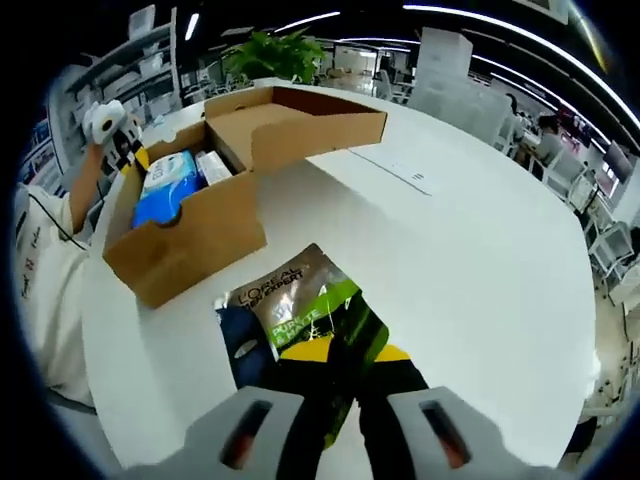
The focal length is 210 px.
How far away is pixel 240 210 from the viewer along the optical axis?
0.540ft

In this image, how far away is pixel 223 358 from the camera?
0.139 meters

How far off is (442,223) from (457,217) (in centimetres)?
3.7

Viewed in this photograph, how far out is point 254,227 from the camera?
0.618 feet

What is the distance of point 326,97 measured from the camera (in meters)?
0.254

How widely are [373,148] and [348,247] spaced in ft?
0.913

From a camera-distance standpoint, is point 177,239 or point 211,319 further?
point 211,319

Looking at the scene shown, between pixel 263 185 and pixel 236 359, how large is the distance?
24.2cm

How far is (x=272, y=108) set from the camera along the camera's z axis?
0.315 meters

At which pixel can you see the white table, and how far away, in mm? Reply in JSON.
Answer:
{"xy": [470, 250], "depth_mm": 232}

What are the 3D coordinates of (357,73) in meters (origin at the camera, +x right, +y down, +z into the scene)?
(0.446, -3.860, 3.594)

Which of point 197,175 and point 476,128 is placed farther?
point 476,128

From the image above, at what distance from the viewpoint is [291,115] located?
28.2 cm

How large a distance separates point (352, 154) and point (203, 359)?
15.32 inches

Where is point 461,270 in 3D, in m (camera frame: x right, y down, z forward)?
(0.142, 0.030, 0.212)

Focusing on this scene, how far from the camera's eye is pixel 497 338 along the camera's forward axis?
156 mm

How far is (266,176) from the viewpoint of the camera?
31.1 centimetres

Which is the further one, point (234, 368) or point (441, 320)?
point (441, 320)
